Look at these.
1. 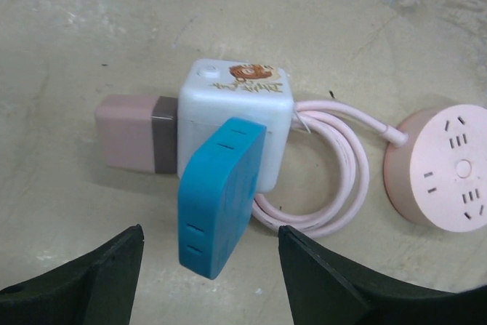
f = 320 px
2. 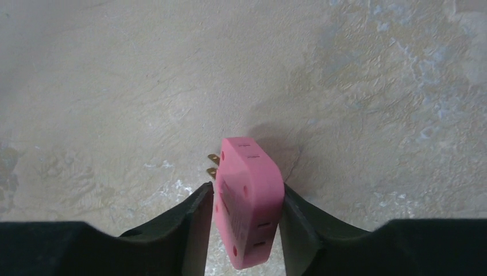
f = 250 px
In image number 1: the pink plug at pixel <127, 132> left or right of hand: Left.
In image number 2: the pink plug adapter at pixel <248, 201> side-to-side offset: Right by 2 millimetres.
